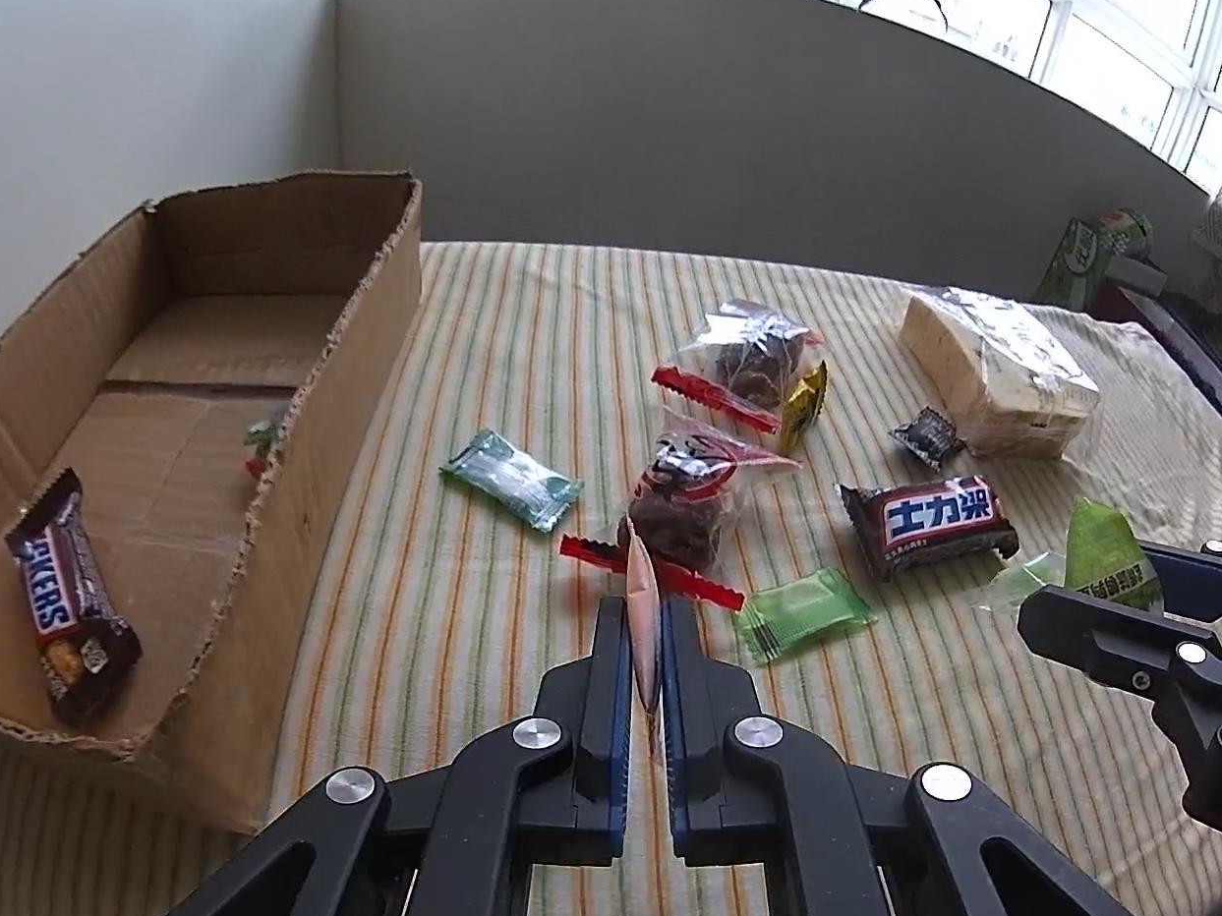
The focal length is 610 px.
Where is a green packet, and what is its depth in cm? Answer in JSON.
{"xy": [490, 464], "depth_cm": 20.5}
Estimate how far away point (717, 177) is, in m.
0.710
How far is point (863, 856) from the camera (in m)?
0.054
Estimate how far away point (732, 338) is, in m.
0.247
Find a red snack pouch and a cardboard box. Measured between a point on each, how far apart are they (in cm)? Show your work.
Red snack pouch: pixel (746, 362), depth ≈ 24.4 cm
Cardboard box: pixel (222, 304), depth ≈ 25.1 cm
Gap in the image plane ≈ 26.4 cm
Depth gap = 25.1 - 24.4 = 0.7 cm
Total distance = √(gap in the image plane² + depth gap²) = √(26.4² + 0.7²) = 26.4 cm
